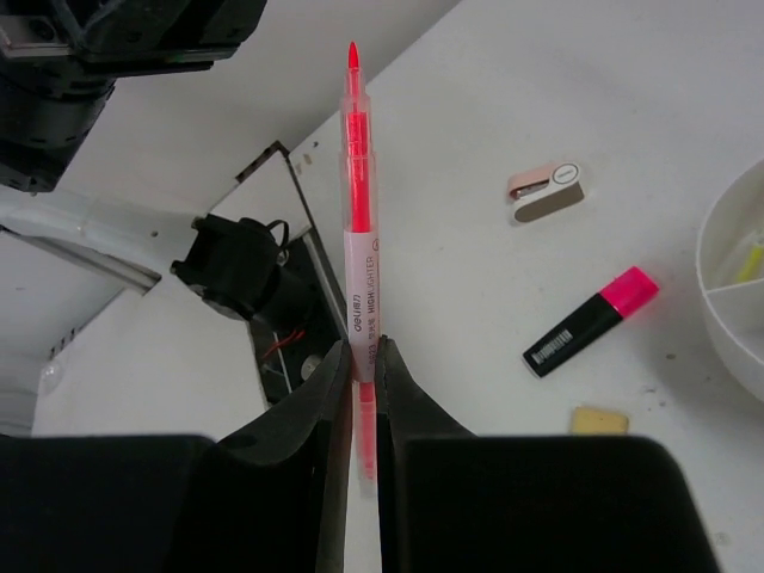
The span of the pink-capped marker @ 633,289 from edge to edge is 0.024 metres.
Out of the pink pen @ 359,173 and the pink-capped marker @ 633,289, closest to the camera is the pink pen.
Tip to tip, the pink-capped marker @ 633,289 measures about 0.105 metres.
